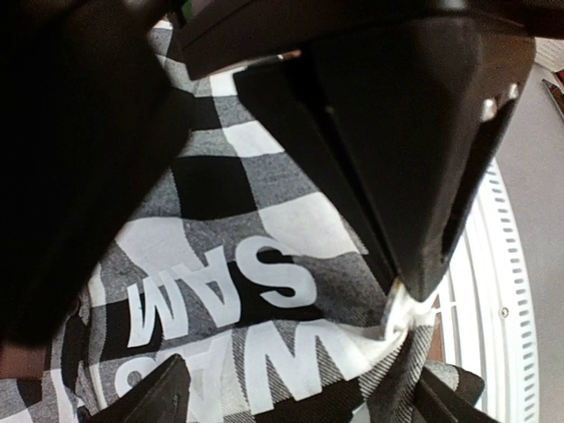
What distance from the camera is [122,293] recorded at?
0.454 ft

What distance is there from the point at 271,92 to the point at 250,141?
0.151 m

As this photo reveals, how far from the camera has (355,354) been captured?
0.279ft

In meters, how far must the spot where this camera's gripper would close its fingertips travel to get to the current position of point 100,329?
0.109

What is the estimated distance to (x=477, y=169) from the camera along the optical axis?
0.218 ft

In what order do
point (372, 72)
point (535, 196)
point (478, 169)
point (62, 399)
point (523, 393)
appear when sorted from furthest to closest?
1. point (535, 196)
2. point (523, 393)
3. point (62, 399)
4. point (478, 169)
5. point (372, 72)

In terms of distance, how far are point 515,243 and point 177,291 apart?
314mm

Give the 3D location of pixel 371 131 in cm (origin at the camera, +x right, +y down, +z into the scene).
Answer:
(1.2, -1.3, 4.1)

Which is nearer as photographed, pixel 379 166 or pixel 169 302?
pixel 379 166

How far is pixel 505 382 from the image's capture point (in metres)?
0.194

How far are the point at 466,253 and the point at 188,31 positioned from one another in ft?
0.875

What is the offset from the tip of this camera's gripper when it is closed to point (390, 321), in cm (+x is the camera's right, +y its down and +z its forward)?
(2.9, -2.3, -1.2)

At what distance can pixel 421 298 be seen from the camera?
0.080 metres

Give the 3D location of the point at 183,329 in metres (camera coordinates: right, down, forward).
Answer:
(-0.051, 0.052, 0.131)

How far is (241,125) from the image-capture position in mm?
198

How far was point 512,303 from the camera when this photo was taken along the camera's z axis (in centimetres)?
22.4

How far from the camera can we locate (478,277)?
0.228 meters

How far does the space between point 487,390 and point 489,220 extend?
16.3 centimetres

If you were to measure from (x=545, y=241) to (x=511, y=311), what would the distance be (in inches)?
4.59

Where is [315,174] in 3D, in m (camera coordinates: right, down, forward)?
(0.005, -0.009, 0.061)

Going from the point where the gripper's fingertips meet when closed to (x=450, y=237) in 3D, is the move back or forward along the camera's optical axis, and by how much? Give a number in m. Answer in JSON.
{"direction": "back", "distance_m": 0.018}

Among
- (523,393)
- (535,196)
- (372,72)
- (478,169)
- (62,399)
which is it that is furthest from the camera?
(535,196)

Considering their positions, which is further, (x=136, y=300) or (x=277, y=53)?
(x=136, y=300)

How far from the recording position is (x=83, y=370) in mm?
117

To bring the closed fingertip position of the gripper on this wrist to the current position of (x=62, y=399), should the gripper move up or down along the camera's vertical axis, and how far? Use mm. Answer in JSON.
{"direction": "down", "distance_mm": 42}

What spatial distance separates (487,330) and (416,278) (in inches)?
8.52

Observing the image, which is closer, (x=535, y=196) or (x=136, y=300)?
(x=136, y=300)
